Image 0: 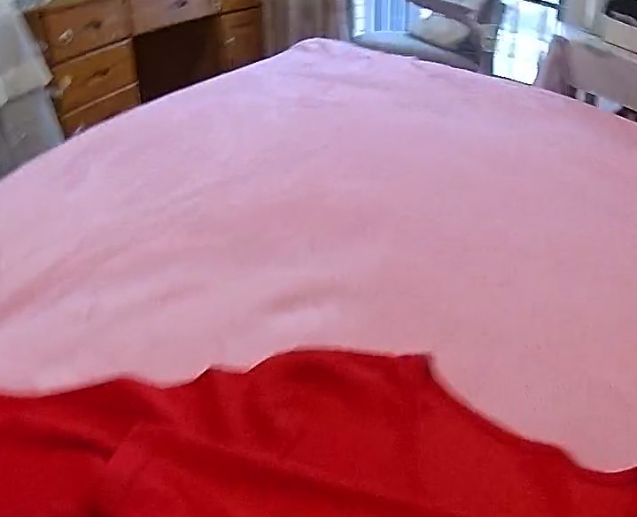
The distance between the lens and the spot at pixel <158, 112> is 83.5 cm.
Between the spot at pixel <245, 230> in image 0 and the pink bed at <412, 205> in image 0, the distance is 19.0 cm.
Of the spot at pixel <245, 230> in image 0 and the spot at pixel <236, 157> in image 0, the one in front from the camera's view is the spot at pixel <245, 230> in image 0.
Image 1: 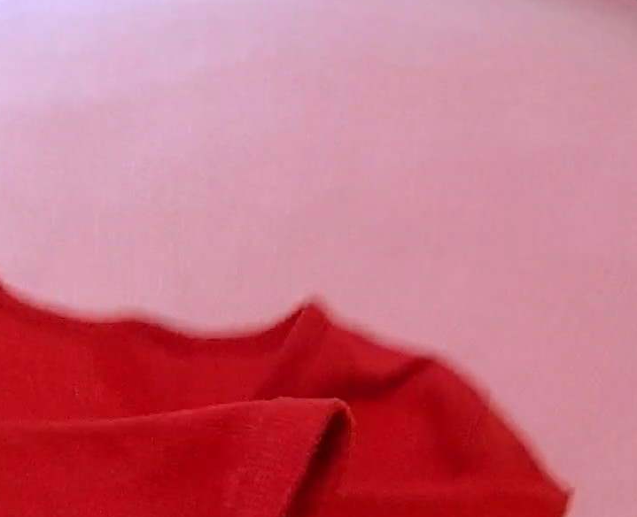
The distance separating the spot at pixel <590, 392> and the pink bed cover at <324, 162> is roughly 20.9 cm.
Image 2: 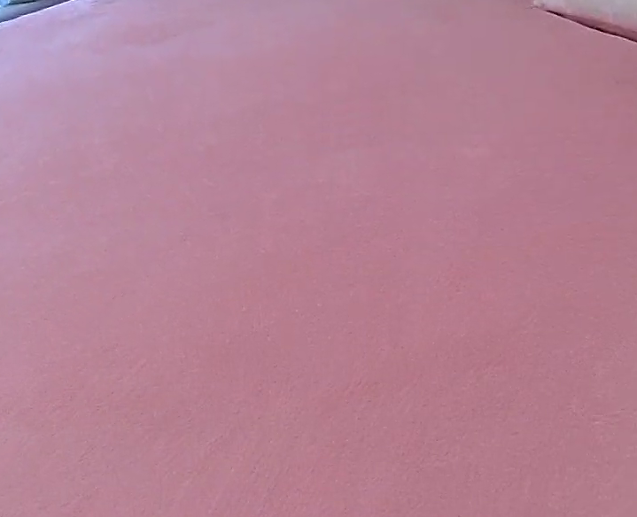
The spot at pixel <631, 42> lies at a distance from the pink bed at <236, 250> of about 65.6 cm.
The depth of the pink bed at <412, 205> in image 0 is 60.9 cm.
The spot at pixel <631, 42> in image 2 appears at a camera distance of 61.9 cm.
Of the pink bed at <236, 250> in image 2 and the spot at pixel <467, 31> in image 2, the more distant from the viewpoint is the spot at pixel <467, 31> in image 2.
